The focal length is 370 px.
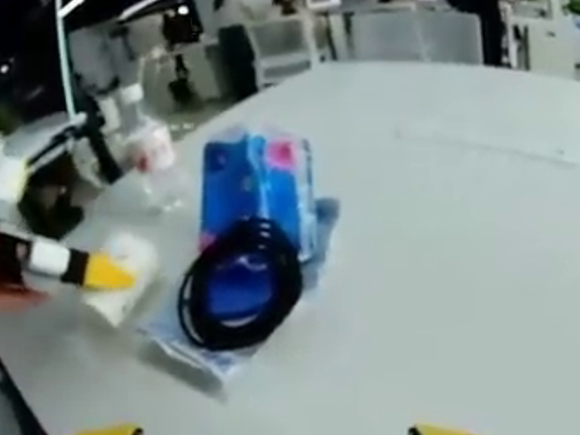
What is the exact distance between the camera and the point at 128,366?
27.0cm

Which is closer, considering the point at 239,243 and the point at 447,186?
the point at 239,243

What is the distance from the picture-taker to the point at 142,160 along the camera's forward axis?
1.444 ft

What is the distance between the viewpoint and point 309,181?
0.355m

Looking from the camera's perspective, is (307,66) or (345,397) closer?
(345,397)

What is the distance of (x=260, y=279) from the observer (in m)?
0.298

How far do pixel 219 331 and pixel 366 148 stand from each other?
36.2 cm

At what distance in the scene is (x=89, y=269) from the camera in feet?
0.879

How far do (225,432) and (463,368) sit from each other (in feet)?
0.544

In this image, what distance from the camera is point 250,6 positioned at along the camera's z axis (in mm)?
3202

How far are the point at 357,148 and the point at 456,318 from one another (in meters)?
0.334

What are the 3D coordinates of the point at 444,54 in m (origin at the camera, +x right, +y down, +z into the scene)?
(0.477, -0.514, 0.989)

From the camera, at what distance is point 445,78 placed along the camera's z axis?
0.818m

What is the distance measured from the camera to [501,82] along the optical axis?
29.61 inches

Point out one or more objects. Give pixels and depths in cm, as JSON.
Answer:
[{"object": "pack", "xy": [255, 182], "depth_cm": 33.7}, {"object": "cup", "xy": [118, 302], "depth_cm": 29.0}, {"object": "coil", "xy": [238, 278], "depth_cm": 30.2}]

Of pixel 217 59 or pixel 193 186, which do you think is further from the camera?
pixel 217 59

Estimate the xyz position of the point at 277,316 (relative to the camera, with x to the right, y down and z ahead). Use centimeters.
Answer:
(-0.8, 7.1, 25.8)

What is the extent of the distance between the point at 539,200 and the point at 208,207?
36.4cm
